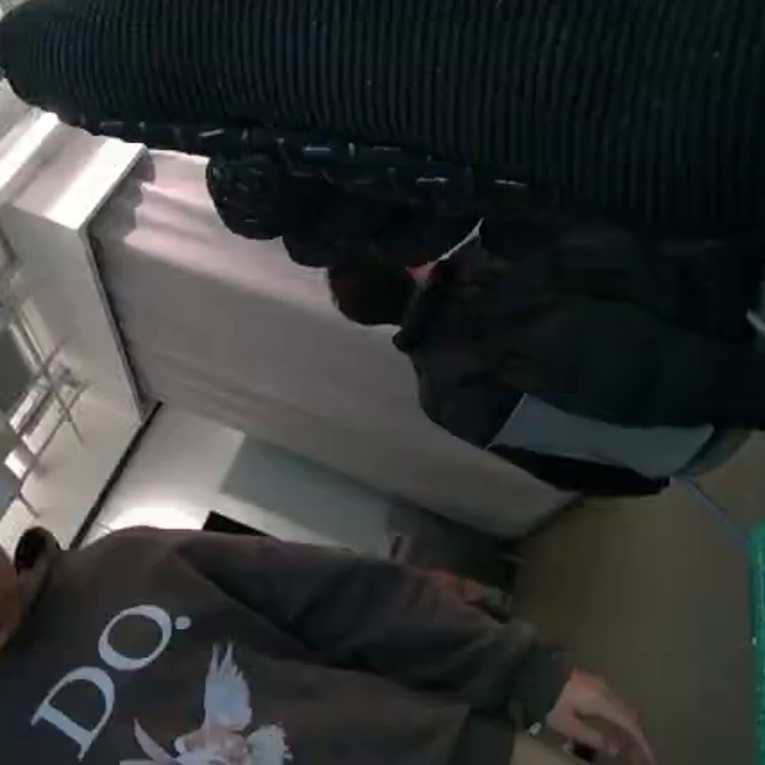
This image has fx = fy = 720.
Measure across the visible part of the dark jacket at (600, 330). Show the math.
Physical size ≈ 60.2 cm
Edges: (395, 343), (743, 321)
Apparent size = √((743 - 395)² + (343 - 321)²) = 349 px
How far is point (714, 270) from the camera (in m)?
1.087
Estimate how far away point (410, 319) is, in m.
1.375
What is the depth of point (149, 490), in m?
4.538
